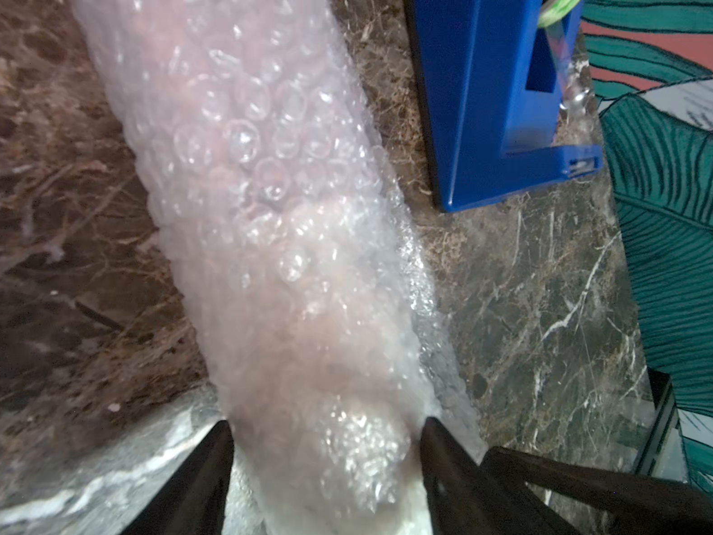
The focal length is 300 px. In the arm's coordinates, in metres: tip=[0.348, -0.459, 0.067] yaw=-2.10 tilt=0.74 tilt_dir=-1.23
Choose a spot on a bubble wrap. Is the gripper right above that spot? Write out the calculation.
Bubble wrap: pixel (234, 93)
Where the gripper would land: (325, 434)
Gap right in the picture ≈ -0.031 m
Gap up in the picture ≈ 0.092 m
Picture right, in the arm's axes = (cos(yaw), sin(yaw)) = (cos(-2.10), sin(-2.10)) = (-0.505, -0.863)
Picture up, in the arm's axes = (-sin(yaw), cos(yaw)) = (0.863, -0.505)
Move = gap right · picture right + gap up · picture up = -0.031 · (-0.505, -0.863) + 0.092 · (0.863, -0.505) = (0.095, -0.020) m
Goal = tip + move = (0.348, -0.459) + (0.095, -0.020) = (0.443, -0.479) m
Distance to move = √(0.095² + (-0.020)²) = 0.097 m
Lined up (within 0.02 m)? 0.097 ≥ 0.02, so no
